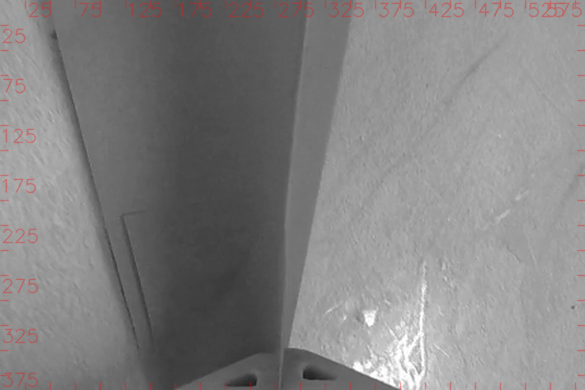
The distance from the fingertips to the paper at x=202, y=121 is 5 cm.
